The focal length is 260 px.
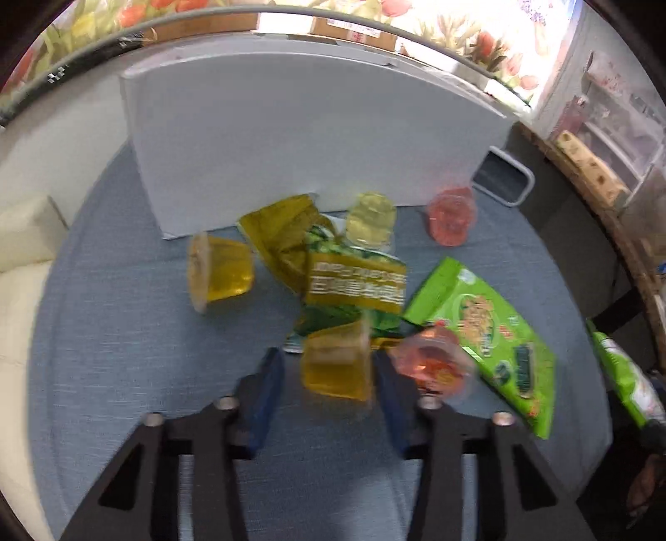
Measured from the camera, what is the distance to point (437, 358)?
0.12m

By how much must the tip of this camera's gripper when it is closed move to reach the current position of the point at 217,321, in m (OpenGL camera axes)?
(-0.062, 0.016, -0.002)

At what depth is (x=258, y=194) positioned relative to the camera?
159 mm

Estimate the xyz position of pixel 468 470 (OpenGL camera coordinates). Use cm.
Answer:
(8.4, -11.1, -10.8)

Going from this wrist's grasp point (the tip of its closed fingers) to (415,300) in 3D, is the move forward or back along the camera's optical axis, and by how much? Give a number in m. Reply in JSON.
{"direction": "forward", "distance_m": 0.028}

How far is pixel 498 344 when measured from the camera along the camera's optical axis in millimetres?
143

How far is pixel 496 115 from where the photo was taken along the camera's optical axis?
0.506 ft

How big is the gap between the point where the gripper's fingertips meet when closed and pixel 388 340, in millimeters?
34

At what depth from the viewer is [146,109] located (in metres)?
0.08

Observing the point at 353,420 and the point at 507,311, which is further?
the point at 507,311

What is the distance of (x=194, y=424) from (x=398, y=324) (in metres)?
0.11

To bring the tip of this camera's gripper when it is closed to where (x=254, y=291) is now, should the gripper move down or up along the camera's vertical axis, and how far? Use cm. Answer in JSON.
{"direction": "up", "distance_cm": 3.3}

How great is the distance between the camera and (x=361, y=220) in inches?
6.85

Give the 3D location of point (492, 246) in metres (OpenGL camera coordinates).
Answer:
(0.172, 0.043, -0.227)

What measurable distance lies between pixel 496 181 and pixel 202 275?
360mm

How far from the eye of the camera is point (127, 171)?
187 mm

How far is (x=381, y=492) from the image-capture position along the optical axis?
0.10 meters

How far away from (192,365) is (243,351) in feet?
0.10

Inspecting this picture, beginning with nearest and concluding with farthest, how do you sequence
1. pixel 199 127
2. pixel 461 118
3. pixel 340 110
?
1. pixel 199 127
2. pixel 340 110
3. pixel 461 118

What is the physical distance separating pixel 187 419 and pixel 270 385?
3.5 cm

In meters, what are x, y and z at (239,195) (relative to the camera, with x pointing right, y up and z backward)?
(-0.059, 0.060, -0.154)

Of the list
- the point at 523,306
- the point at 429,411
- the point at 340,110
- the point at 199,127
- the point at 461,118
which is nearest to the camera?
the point at 429,411

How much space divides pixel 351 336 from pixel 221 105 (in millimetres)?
131

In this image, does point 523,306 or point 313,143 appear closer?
point 313,143

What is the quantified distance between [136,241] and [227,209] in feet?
0.25

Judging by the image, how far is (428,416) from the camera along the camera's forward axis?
0.07 metres

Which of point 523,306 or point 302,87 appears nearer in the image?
point 302,87
